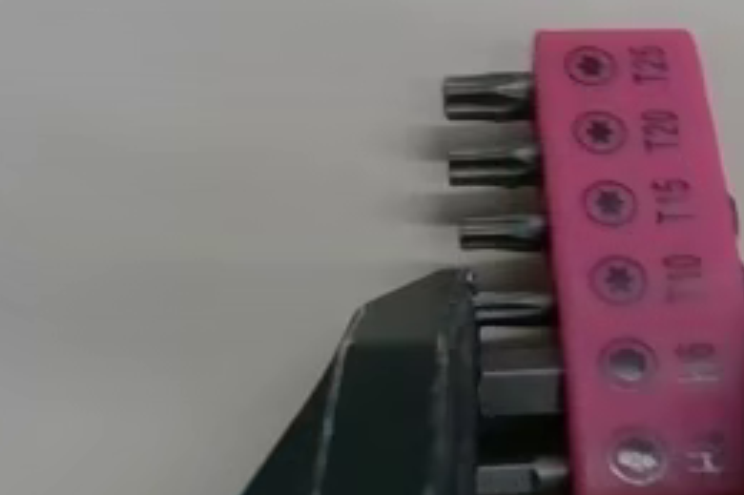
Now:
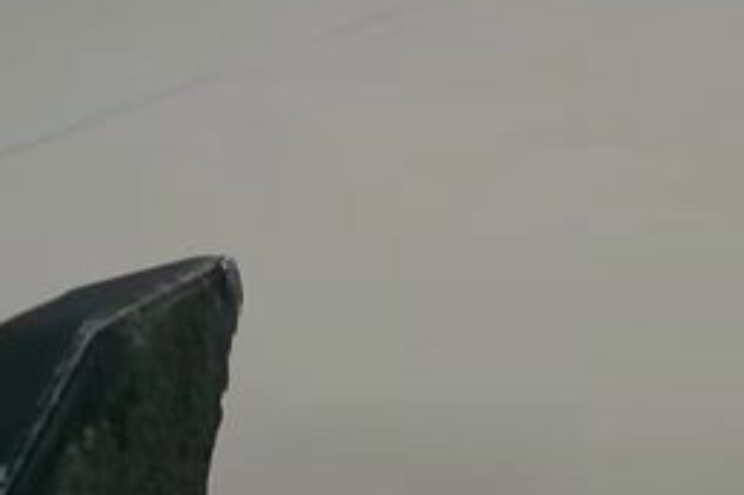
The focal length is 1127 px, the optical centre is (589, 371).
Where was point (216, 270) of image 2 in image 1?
on the gripper
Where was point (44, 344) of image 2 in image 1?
on the gripper
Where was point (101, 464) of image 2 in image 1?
on the gripper
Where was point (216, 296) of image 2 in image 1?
on the gripper
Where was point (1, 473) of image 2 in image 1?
on the gripper
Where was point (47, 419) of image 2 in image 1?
on the gripper
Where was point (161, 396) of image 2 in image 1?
on the gripper
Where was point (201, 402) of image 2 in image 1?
on the gripper
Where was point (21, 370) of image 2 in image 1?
on the gripper
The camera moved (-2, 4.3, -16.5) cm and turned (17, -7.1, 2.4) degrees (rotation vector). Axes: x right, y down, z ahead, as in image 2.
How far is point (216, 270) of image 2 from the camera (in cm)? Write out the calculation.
Same point in image 1: it moves with the camera, so can't triangulate
Estimated depth: about 9.4 cm
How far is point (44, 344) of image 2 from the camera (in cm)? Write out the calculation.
Same point in image 1: it moves with the camera, so can't triangulate
Estimated depth: about 6.8 cm
